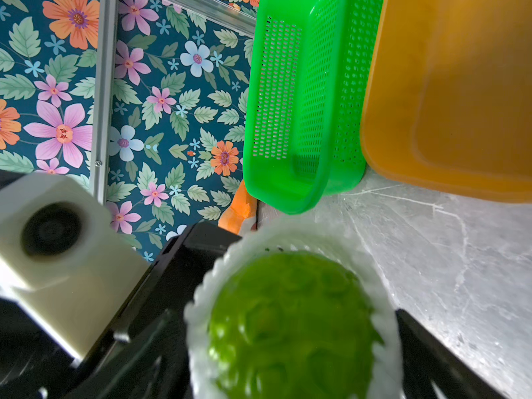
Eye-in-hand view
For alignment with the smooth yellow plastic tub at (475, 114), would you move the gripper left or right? Right.
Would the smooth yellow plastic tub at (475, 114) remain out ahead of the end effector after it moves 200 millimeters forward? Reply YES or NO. NO.
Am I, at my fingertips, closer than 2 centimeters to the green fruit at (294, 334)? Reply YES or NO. NO.
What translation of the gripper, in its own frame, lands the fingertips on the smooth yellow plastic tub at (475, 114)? 166 millimeters to the right, then 60 millimeters up, then 138 millimeters forward.
